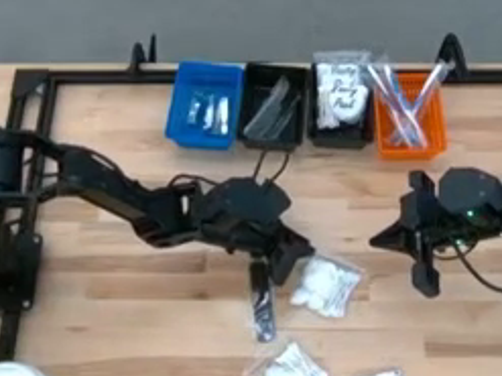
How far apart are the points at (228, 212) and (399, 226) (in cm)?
25.5
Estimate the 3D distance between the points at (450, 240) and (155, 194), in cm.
40.6
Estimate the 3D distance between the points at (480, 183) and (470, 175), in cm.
1.7
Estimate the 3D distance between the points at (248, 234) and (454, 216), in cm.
29.2
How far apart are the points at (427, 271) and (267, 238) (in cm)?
23.9
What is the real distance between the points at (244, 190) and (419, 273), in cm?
25.9
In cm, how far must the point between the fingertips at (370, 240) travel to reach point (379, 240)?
2.1
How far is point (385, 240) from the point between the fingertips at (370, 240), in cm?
3.2
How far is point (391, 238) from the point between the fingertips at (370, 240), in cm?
4.2
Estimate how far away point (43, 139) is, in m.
0.74
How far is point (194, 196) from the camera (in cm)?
90.2
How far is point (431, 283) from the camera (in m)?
0.86
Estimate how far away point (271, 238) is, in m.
0.97
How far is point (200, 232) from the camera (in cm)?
87.7
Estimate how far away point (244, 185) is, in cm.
88.2
